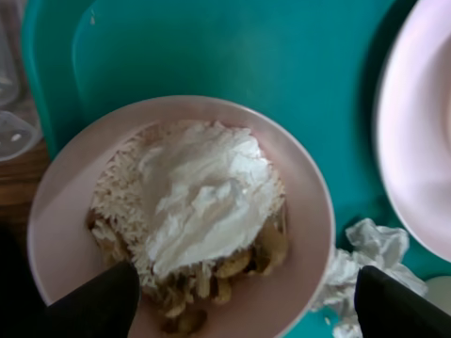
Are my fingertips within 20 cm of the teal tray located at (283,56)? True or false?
True.
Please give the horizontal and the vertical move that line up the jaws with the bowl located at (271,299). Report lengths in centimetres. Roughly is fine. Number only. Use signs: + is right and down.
(+1, +5)
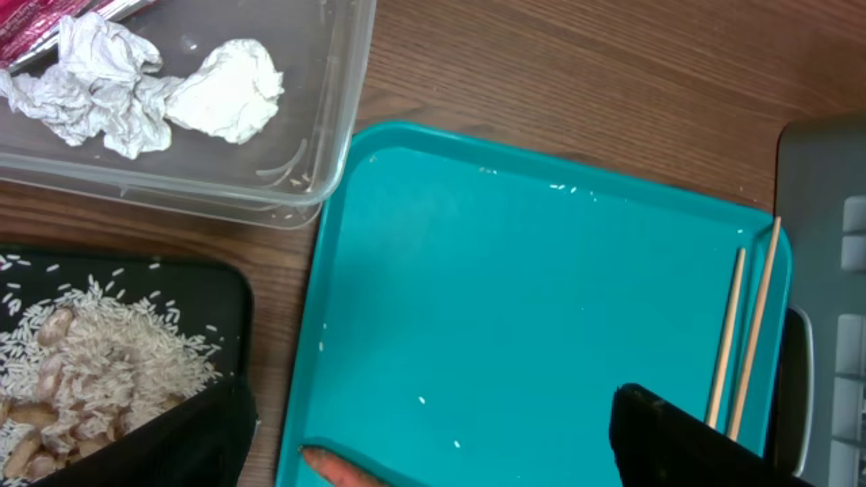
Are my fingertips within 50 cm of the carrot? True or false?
True.
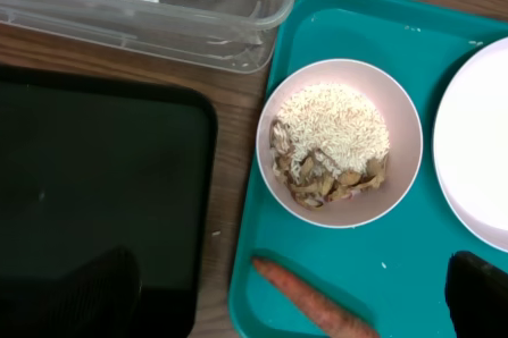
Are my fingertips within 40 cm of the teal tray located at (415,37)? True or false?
True.
